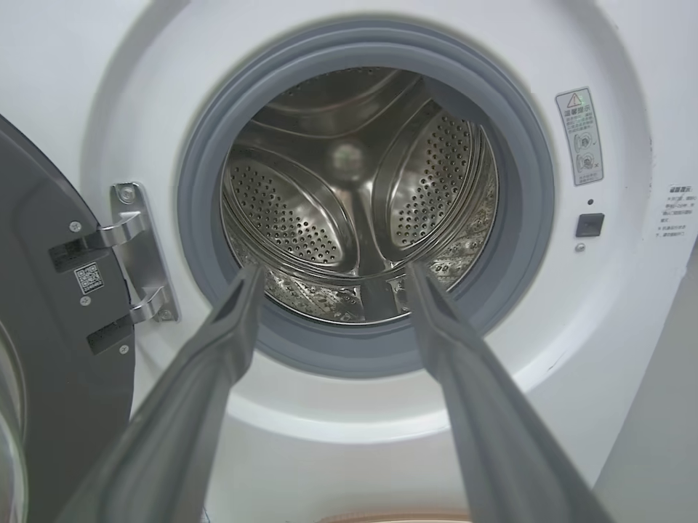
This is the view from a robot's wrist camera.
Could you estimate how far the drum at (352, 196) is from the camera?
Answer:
About 70.5 cm.
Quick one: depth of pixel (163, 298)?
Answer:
About 35.0 cm.
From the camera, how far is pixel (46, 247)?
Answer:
About 24.1 cm.
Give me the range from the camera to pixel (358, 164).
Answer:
About 67.9 cm.
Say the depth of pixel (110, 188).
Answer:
About 30.2 cm.
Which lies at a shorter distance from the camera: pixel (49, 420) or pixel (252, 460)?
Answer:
Pixel (49, 420).
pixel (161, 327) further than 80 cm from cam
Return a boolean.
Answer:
False
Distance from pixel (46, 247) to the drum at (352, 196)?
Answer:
About 52.6 cm.
